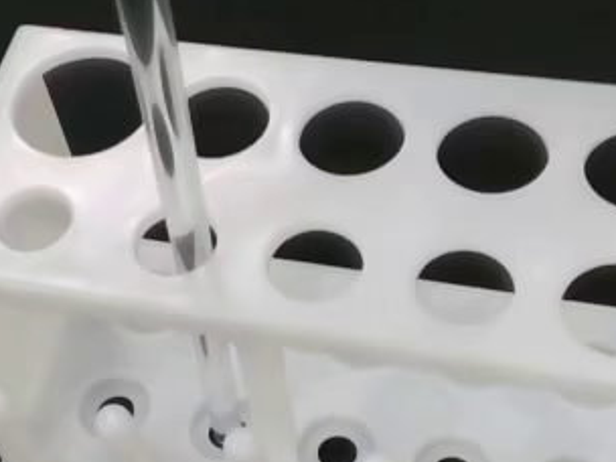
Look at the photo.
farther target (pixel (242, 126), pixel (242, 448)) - pixel (242, 126)
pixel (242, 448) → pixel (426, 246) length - 5.3 cm
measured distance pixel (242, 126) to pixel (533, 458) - 10.7 cm
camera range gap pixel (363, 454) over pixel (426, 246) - 6.7 cm
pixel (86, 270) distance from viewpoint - 23.9 cm
